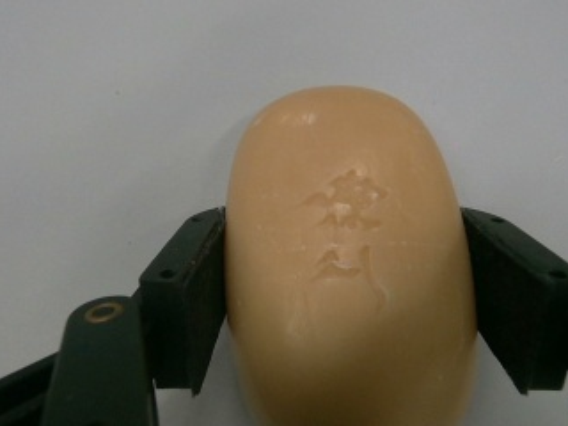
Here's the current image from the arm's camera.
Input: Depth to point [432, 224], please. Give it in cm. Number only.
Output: 7.7
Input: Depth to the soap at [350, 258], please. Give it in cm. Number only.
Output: 7.2
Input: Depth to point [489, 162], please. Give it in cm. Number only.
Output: 11.3
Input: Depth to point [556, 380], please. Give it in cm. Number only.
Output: 6.7
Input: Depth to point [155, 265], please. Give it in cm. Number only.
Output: 7.2
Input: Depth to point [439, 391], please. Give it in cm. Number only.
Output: 7.0
